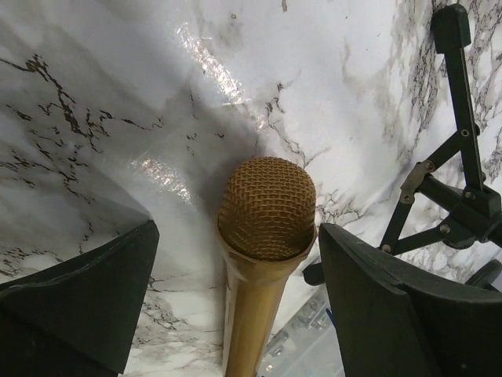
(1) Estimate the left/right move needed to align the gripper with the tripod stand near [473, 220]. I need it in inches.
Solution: right by 5.6
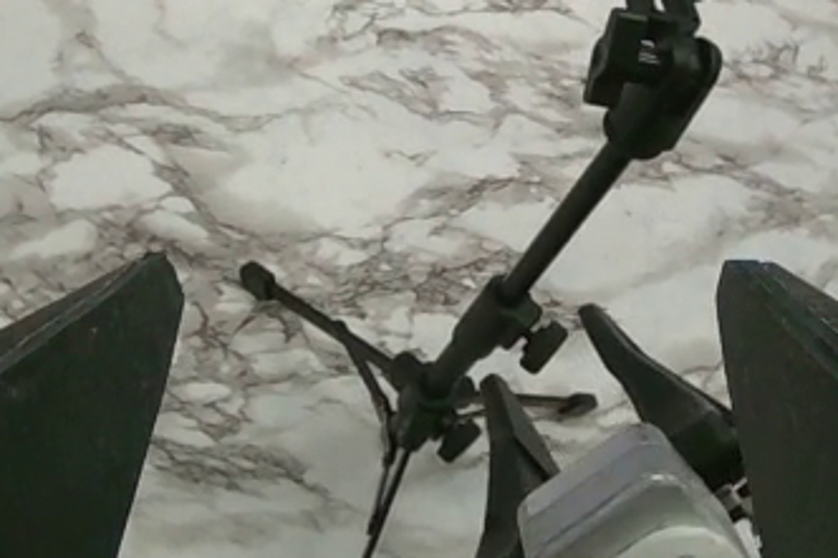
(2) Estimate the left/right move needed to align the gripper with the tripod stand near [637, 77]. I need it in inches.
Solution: right by 1.7
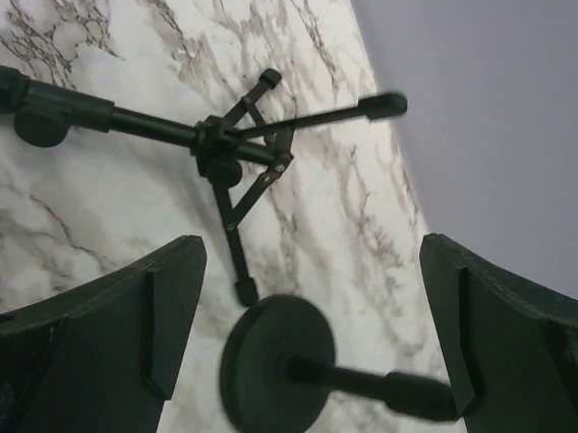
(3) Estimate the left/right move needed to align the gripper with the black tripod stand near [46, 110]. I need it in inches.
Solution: left by 5.2
